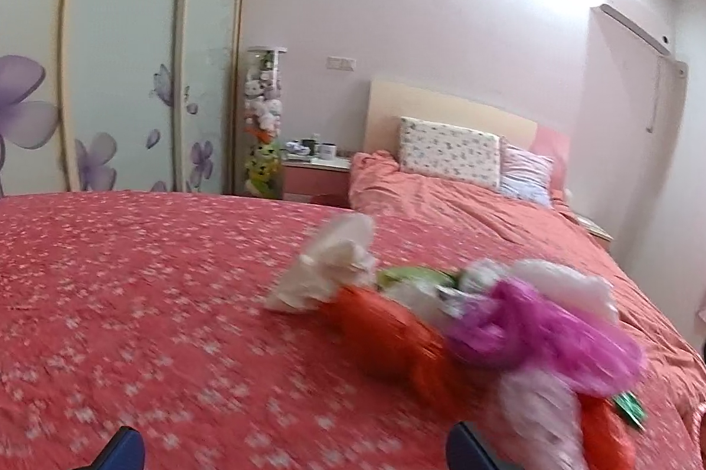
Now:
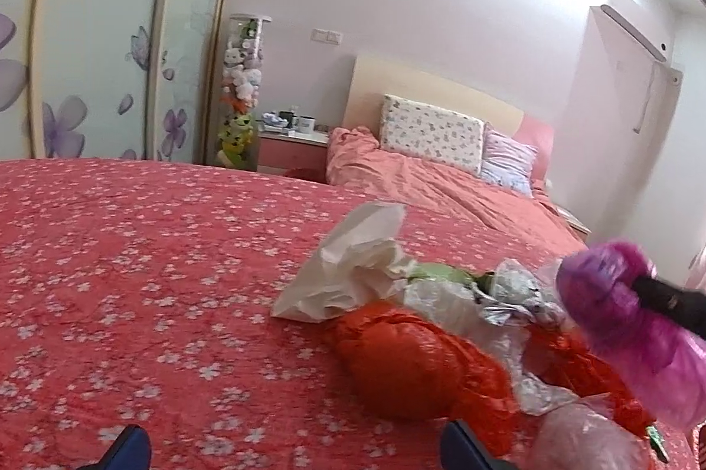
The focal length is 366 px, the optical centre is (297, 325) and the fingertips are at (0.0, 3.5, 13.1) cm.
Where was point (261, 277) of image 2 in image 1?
[259, 282]
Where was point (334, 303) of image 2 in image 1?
[310, 295]
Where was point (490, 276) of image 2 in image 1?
[462, 273]
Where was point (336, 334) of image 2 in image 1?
[315, 321]
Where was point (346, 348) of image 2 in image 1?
[322, 331]
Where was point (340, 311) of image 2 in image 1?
[317, 302]
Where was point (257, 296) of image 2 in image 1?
[254, 296]
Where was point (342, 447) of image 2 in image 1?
[311, 401]
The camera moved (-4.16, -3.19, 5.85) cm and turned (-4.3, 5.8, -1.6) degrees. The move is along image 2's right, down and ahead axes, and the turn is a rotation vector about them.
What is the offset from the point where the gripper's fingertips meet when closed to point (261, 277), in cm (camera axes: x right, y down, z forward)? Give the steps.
Same point in image 1: (259, 282)
Lens distortion: small
With the camera's turn undone = (259, 282) rotated by (4.3, -5.8, 1.6) degrees = (222, 251)
Parallax in x = 222 - 261 = -39 px
Pixels from centre = 222 - 297 = -75 px
Depth = (focal length × move right - pixels from centre × move ahead) / parallax = (366 × (-4.16) - (-75) × 5.85) / (-39) = (-1522.56 - (-438.75)) / (-39) = -1083.81 / (-39) = 27.8 cm
Right of the camera = (x - centre x) × depth / focal length = (261 - 297) × 27.8 / 366 = -2.7 cm
Down from the camera = (y - centre y) × depth / focal length = (277 - 325) × 27.8 / 366 = -3.6 cm
From the fingertips = (right, down, depth) - fingertips = (-2.7, -3.6, 27.8) - (0.0, 3.5, 13.1) = (-2.7, -7.1, 14.7) cm
Between the fingers? no
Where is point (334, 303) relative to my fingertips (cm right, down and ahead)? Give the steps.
Same point in image 1: (310, 295)
Lens distortion: small
With the camera's turn undone = (310, 295) rotated by (4.3, -5.8, 1.6) degrees = (274, 267)
Parallax in x = 274 - 334 = -60 px
Pixels from centre = 274 - 297 = -23 px
Depth = (focal length × move right - pixels from centre × move ahead) / parallax = (366 × (-4.16) - (-23) × 5.85) / (-60) = (-1522.56 - (-134.55)) / (-60) = -1388.01 / (-60) = 23.1 cm
Right of the camera = (x - centre x) × depth / focal length = (334 - 297) × 23.1 / 366 = 2.3 cm
Down from the camera = (y - centre y) × depth / focal length = (303 - 325) × 23.1 / 366 = -1.4 cm
From the fingertips = (right, down, depth) - fingertips = (2.3, -1.4, 23.1) - (0.0, 3.5, 13.1) = (2.3, -4.9, 10.0) cm
Between the fingers? no
